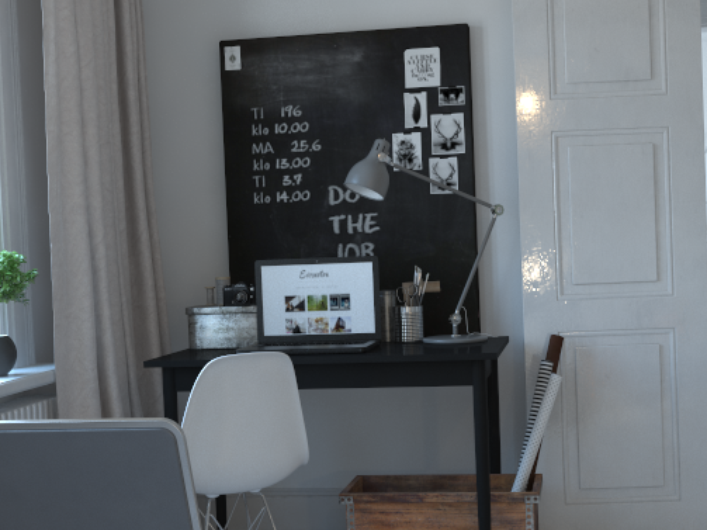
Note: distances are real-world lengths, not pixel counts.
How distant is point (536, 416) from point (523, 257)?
576mm

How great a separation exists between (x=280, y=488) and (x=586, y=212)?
1.58m

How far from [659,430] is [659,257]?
0.62 meters

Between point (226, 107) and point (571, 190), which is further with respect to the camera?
point (226, 107)

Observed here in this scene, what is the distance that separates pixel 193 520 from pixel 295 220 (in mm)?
2400

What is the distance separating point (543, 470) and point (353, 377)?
0.90m

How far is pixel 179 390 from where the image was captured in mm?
4134

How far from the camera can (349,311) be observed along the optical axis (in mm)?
4372

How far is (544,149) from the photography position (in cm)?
445

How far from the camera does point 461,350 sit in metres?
4.00

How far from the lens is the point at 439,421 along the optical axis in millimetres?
4710

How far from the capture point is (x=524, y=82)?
445cm

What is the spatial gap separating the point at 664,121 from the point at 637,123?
9cm

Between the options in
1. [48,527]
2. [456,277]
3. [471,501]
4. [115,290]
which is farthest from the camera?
[456,277]

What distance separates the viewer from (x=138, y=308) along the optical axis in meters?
4.58

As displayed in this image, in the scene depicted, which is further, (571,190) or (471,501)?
(571,190)

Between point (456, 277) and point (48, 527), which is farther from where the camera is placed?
point (456, 277)

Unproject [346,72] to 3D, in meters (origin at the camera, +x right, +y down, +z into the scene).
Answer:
(-0.03, -0.72, 4.68)

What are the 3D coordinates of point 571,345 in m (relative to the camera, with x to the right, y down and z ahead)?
(0.78, 0.29, 4.47)

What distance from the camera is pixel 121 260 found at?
173 inches

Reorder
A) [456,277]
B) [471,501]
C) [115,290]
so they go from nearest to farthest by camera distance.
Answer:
1. [471,501]
2. [115,290]
3. [456,277]

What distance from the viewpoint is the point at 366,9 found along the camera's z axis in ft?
15.5

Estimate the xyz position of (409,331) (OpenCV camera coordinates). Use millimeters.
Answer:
(199, 234, 4399)
